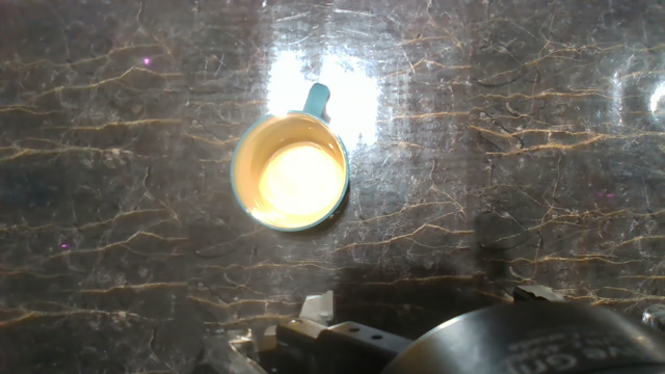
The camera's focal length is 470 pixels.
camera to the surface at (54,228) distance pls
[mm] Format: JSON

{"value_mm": 426}

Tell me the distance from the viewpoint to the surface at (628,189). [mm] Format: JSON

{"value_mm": 423}

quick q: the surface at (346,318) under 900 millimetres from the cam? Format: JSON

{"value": true}

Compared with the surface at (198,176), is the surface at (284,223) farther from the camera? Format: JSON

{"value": false}

